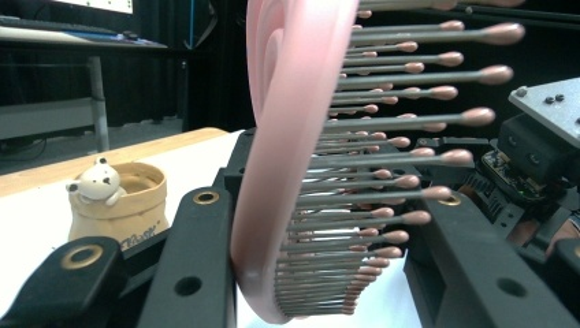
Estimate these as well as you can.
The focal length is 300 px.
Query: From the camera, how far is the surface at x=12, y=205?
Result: 32.6 centimeters
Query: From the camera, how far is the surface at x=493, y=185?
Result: 22.0 centimeters
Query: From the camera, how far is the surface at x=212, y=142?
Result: 58.3 centimeters
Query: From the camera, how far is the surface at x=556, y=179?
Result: 19.6 centimeters
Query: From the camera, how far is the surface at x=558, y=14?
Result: 78.6 centimeters
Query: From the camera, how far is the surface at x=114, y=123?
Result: 216.7 centimeters
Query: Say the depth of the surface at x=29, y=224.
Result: 30.3 centimeters
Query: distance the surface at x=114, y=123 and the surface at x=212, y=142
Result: 196.8 centimeters
